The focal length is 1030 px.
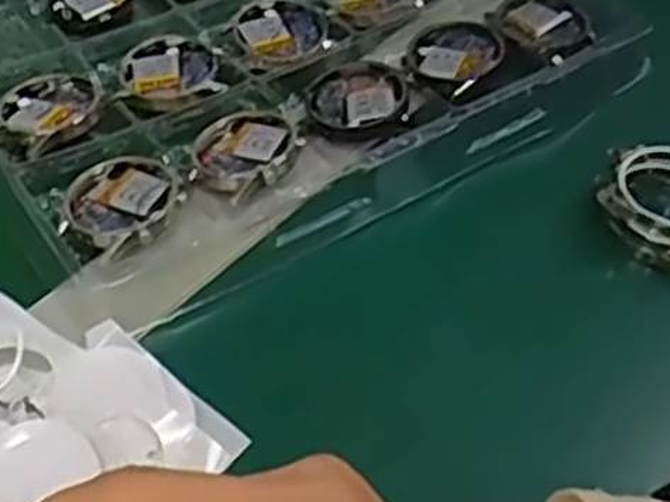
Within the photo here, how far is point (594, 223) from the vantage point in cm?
43.5

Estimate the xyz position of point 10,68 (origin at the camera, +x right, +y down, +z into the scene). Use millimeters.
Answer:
(-154, -86, 472)

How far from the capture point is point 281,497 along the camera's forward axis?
225 mm

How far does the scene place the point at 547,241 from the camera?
43.4 cm

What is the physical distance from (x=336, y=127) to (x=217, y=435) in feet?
0.498

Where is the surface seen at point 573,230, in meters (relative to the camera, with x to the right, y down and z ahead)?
(0.099, -0.009, 0.435)

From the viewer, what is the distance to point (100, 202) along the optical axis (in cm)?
40.6

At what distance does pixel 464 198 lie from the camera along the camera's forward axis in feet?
1.432

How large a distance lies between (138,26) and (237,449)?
0.782ft

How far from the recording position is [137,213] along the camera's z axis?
400mm

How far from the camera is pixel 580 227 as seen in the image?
0.436m

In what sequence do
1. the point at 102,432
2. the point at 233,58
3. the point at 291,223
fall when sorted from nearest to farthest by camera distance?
the point at 102,432, the point at 291,223, the point at 233,58

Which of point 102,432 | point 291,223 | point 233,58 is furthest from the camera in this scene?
point 233,58

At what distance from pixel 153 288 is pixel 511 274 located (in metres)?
0.146

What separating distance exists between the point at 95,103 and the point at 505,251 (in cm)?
18.8

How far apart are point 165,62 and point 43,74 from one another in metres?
0.057

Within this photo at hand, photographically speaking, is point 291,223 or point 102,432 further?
point 291,223

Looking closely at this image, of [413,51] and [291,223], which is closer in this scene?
[291,223]

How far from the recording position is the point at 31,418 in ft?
1.117

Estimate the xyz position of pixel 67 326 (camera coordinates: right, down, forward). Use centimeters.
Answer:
(-10.1, 2.8, 38.6)

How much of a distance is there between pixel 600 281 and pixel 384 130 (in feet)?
0.357

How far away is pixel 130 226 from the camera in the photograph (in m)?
0.394
